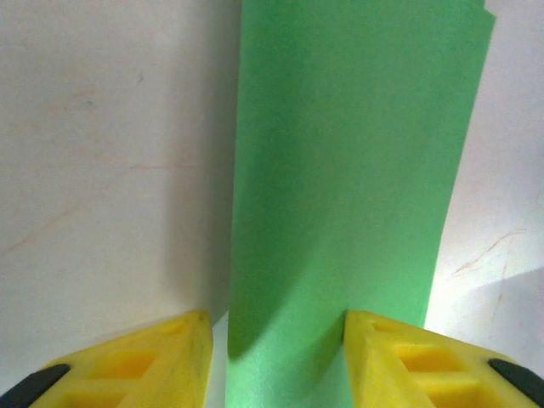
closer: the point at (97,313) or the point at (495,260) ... point at (97,313)
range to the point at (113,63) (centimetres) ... 6.7
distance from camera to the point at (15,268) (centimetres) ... 7.0
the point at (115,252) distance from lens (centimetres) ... 7.8
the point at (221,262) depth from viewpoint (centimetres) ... 9.0
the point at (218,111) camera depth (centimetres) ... 7.9
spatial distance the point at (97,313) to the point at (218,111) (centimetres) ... 5.6
